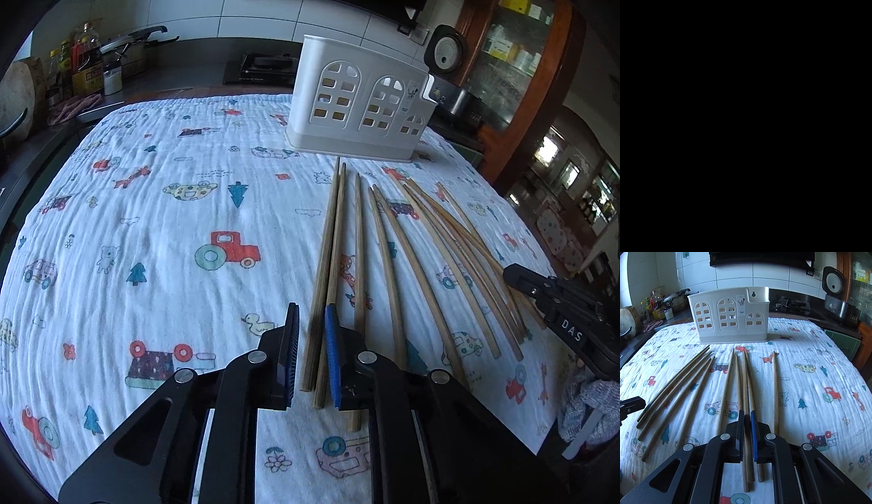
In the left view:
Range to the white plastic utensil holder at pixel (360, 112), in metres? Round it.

0.24 m.

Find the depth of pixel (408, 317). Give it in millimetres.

160 mm.

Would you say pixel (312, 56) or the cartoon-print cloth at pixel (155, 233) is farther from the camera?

Pixel (312, 56).

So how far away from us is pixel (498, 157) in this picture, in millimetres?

810 mm.

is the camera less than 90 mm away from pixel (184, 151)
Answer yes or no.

No.

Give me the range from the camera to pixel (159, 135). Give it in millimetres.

248 mm.

